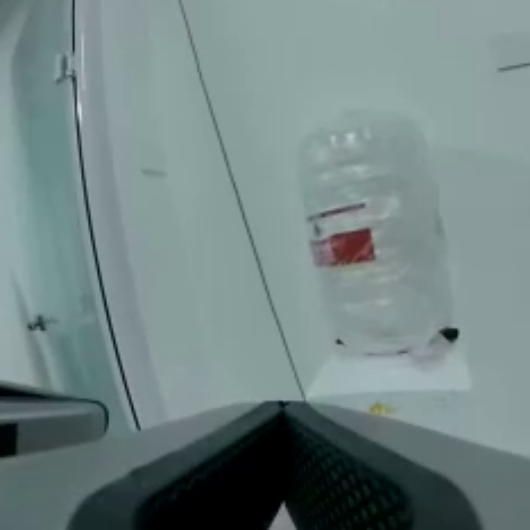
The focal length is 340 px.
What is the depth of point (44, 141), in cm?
95.4
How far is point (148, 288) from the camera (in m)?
0.856
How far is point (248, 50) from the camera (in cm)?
89.0
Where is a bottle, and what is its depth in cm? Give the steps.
Pixel: (377, 236)
Edge pixels: (356, 113), (396, 354)
Span in the image = sqrt((396 - 356)**2 + (354 - 113)**2) = 244 px
True span ~ 44.1 cm
Distance from the camera = focal length * true span / span in the image = 340 * 44.1 / 244 = 61.5 cm
